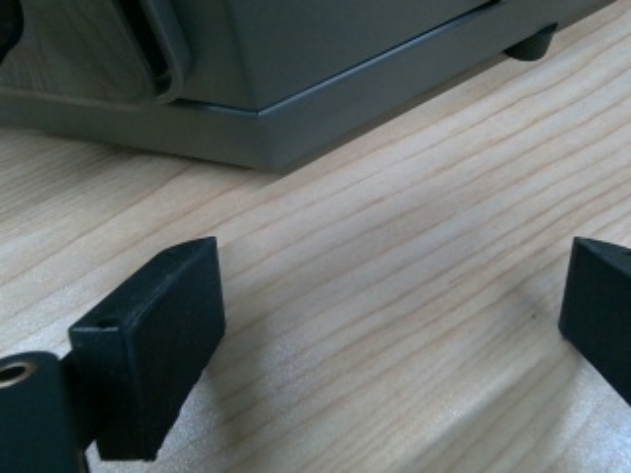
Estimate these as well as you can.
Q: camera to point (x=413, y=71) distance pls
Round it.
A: About 15 centimetres
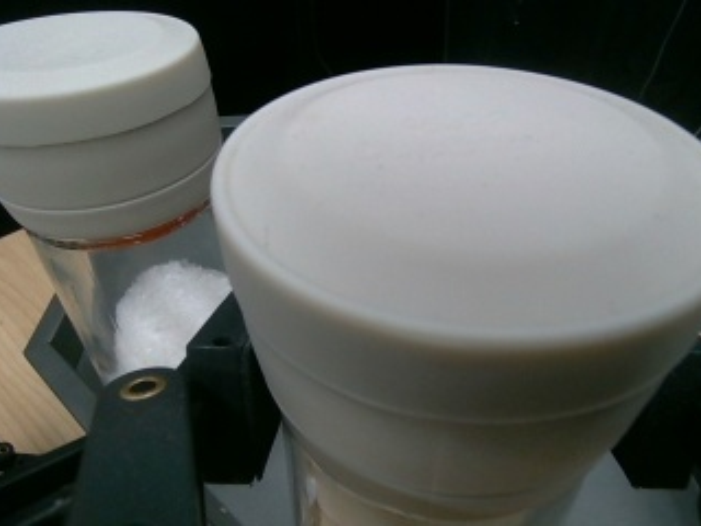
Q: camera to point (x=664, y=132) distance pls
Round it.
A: About 6 centimetres
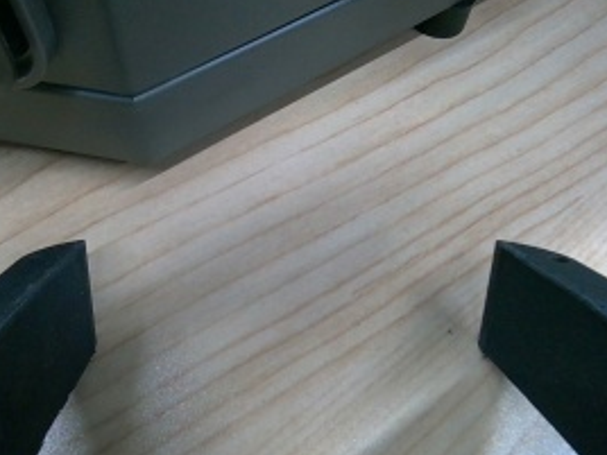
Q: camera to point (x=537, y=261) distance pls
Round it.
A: About 9 centimetres
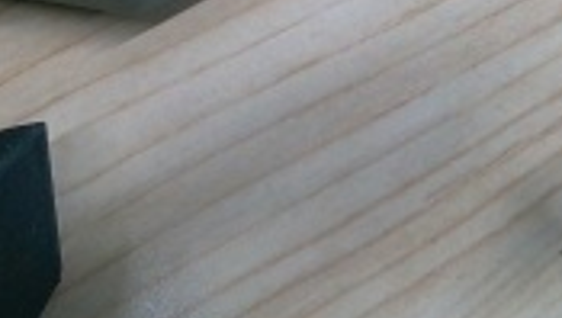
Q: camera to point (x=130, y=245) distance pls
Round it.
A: About 12 centimetres
